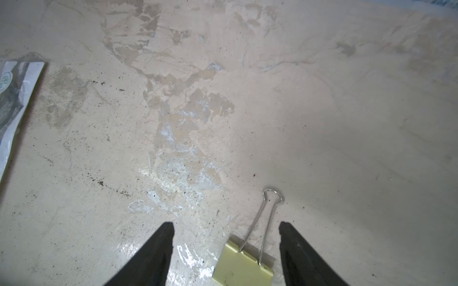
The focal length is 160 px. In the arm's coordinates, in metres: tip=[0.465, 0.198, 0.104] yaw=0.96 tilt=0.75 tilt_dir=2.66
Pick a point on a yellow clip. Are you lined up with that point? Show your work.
Yellow clip: at (243, 267)
Going straight down, the gripper lands at: (236, 214)
Offset right in the picture ~ 0.007 m
Offset up in the picture ~ -0.047 m
Picture right, in the arm's axes = (cos(yaw), sin(yaw)) = (cos(0.96), sin(0.96)) = (0.574, 0.819)
Picture up, in the arm's axes = (-sin(yaw), cos(yaw)) = (-0.819, 0.574)
Move = offset right * picture right + offset up * picture up = 0.007 * (0.574, 0.819) + (-0.047) * (-0.819, 0.574) = (0.043, -0.021) m
Goal = tip + move = (0.465, 0.198) + (0.043, -0.021) = (0.508, 0.177) m
Length of the move = sqrt(0.043**2 + (-0.021)**2) = 0.048 m
Lined up (within 0.02 m)? 0.048 >= 0.02, so no
